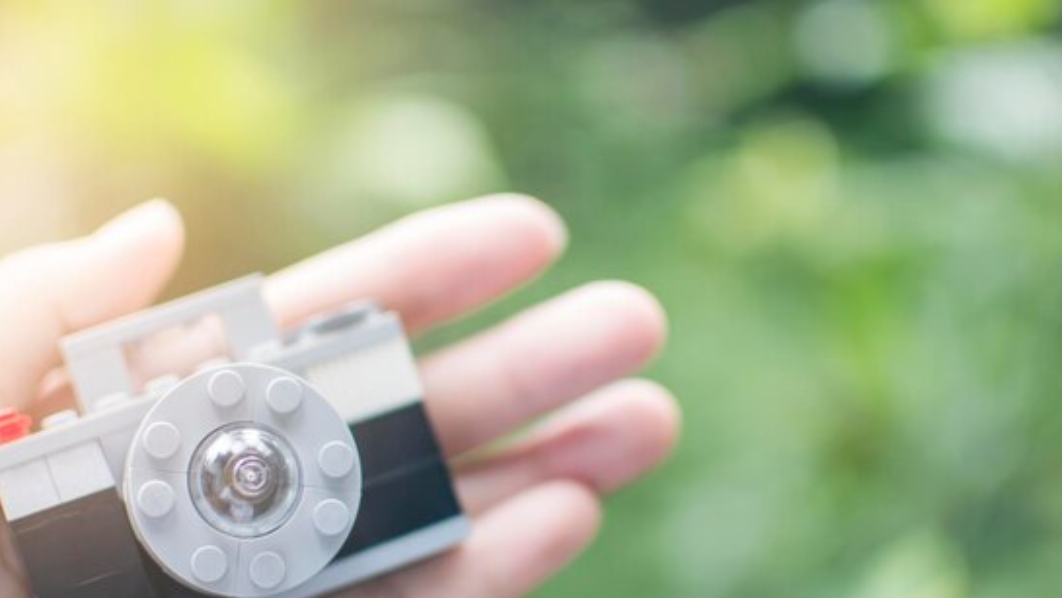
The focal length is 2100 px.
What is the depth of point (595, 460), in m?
0.375
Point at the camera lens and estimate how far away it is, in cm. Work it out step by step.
Pixel: (244, 480)
Edges: (215, 431), (273, 530)
Span in pixels = sqrt((273 - 215)**2 + (530 - 431)**2) = 115 px
Real span ~ 1.6 cm
Distance from the camera = focal length * real span / span in pixels = 2100 * 1.6 / 115 = 29.2 cm
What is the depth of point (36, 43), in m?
0.428
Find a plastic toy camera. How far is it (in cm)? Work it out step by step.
Pixel: (221, 476)
Edges: (18, 546), (423, 410)
Span in pixels = sqrt((423 - 18)**2 + (546 - 410)**2) = 427 px
Real span ~ 6.2 cm
Distance from the camera = focal length * real span / span in pixels = 2100 * 6.2 / 427 = 30.5 cm
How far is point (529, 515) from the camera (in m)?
0.359
